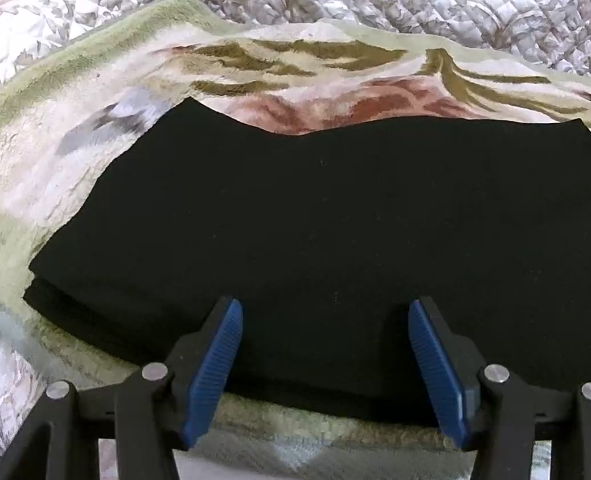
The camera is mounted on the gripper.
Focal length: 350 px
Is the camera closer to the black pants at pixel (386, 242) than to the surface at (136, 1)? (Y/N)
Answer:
Y
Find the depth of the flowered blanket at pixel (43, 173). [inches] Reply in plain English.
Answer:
From where the picture was taken, the flowered blanket at pixel (43, 173) is about 7.1 in away.
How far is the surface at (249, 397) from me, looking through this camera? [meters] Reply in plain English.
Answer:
The distance from the camera to the surface at (249, 397) is 0.107 m.
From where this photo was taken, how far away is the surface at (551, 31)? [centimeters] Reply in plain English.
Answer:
The distance from the camera to the surface at (551, 31) is 35.3 cm.
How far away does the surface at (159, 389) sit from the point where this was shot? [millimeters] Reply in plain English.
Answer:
Seen from the camera, the surface at (159, 389) lies at a depth of 72 mm.
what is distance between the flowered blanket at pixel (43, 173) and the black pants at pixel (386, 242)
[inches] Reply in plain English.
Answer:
The 3D distance between the flowered blanket at pixel (43, 173) and the black pants at pixel (386, 242) comes to 8.2 in.
